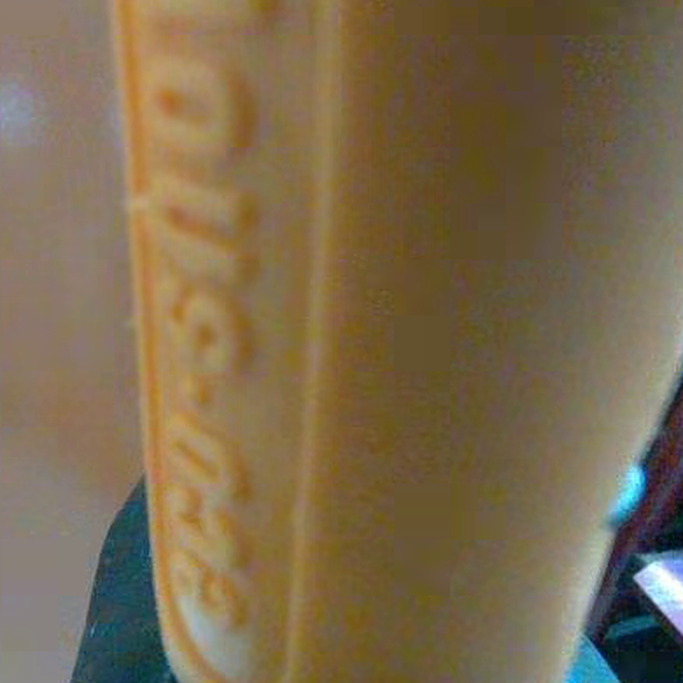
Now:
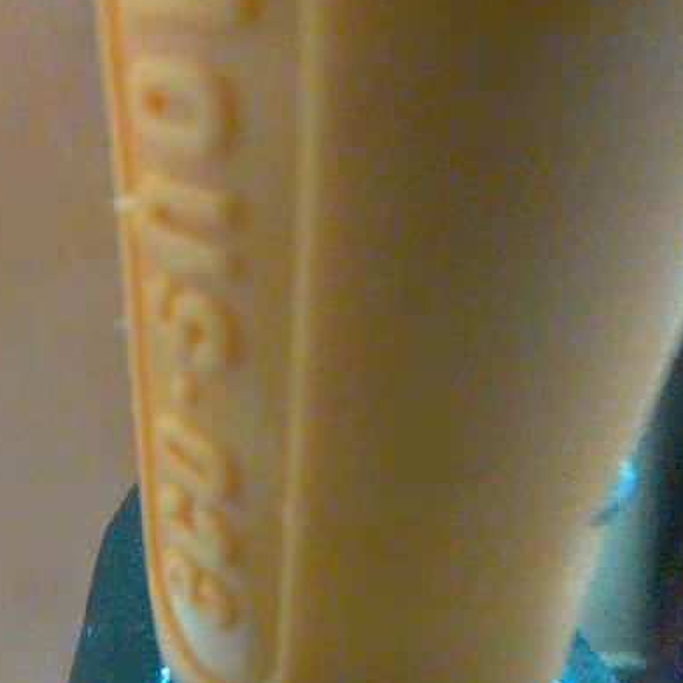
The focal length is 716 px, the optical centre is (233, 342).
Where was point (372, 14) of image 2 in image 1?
moved
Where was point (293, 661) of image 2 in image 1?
moved
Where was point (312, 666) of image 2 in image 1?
moved
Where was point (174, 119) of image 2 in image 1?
moved
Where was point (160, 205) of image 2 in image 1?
moved
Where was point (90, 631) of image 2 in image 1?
on the gripper
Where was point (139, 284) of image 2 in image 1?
moved
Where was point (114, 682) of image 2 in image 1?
on the gripper
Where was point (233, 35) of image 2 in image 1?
moved
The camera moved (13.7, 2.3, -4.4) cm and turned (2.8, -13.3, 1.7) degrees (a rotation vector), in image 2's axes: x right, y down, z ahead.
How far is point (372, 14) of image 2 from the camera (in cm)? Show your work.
In image 1: it moved, so can't triangulate
Estimated depth: about 3.9 cm
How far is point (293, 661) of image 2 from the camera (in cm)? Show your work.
In image 1: it moved, so can't triangulate
Estimated depth: about 6.0 cm
